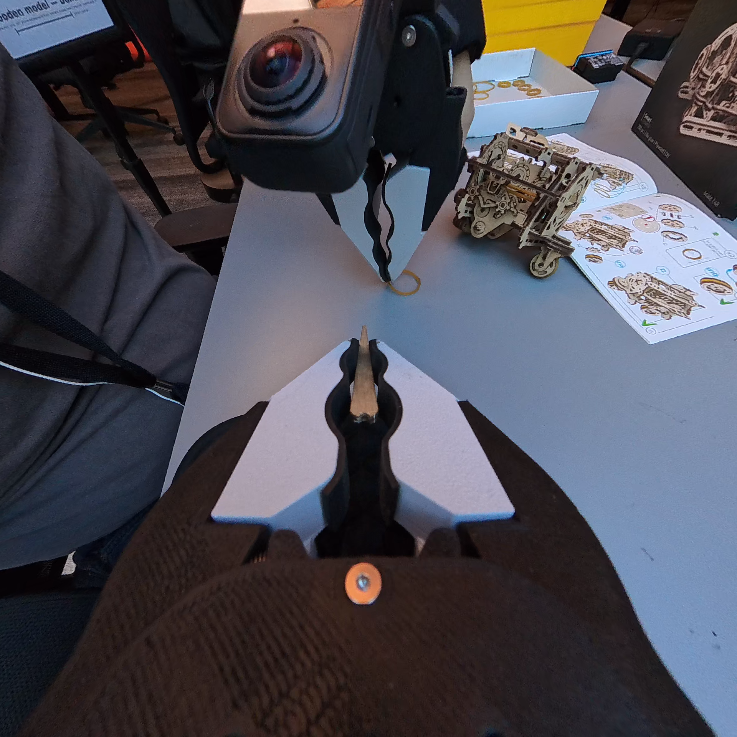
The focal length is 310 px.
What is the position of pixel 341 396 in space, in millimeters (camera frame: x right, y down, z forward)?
(-9, 9, 102)

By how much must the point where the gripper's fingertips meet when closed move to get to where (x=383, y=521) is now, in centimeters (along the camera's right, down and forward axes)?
(0.9, 8.9, 0.0)

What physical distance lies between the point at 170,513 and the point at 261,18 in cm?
12.6

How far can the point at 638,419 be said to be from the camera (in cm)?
19.1

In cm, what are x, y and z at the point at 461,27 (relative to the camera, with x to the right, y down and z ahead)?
(4.2, -15.3, 13.9)

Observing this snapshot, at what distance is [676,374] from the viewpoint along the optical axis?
0.675 ft

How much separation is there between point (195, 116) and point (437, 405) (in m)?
1.421

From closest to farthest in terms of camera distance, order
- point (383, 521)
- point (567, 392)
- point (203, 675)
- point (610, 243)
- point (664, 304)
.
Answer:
1. point (203, 675)
2. point (383, 521)
3. point (567, 392)
4. point (664, 304)
5. point (610, 243)

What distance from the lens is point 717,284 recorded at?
24.5cm

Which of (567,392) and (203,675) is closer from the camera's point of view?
(203,675)

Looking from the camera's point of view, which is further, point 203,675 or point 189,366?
point 189,366

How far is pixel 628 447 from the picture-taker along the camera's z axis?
183mm

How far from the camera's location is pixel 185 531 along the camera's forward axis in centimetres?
6.1

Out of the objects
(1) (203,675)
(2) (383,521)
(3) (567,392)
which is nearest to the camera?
(1) (203,675)

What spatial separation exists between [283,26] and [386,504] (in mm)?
127

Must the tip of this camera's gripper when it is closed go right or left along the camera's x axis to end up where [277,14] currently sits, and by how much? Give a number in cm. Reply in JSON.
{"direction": "left", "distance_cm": 2.2}

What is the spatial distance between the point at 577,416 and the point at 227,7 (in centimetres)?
120.9

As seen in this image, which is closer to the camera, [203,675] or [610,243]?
[203,675]

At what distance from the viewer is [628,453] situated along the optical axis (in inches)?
7.12

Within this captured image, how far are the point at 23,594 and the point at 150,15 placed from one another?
4.290 feet

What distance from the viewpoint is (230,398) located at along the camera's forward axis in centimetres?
21.6

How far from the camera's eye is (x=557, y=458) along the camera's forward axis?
0.596 ft

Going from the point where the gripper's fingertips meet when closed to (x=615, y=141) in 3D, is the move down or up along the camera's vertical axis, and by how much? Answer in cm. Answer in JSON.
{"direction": "up", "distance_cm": 26.3}

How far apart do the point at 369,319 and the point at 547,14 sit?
579 millimetres

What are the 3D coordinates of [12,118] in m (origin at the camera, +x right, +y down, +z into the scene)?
(-0.233, -0.164, 0.203)

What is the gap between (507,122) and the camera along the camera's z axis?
39.0 cm

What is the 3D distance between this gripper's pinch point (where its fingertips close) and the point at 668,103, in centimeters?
46.1
